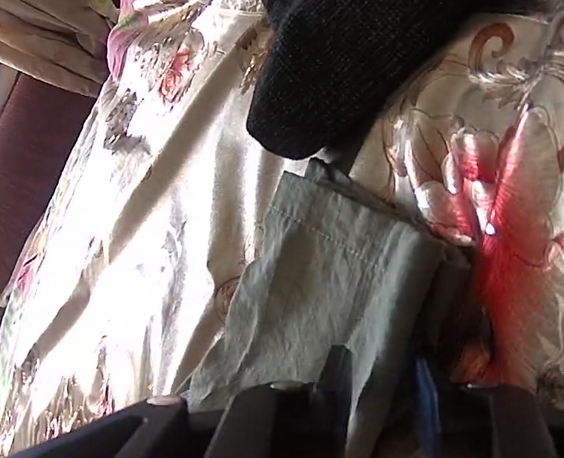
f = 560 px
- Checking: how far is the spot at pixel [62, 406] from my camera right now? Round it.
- The depth is 0.57 m.
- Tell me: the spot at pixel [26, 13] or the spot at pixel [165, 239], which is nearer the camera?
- The spot at pixel [165, 239] is closest.
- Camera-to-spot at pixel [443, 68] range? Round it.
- 0.21 m.
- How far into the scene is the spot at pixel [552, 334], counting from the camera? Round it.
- It's about 0.12 m away.
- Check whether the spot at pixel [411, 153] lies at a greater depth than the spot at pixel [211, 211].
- no
